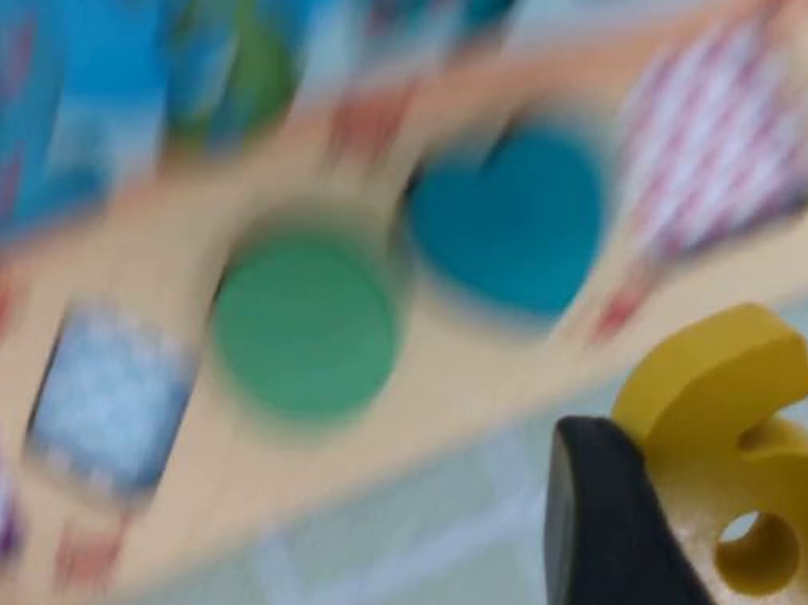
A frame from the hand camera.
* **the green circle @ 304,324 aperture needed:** 36 millimetres
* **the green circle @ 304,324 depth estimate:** 191 millimetres
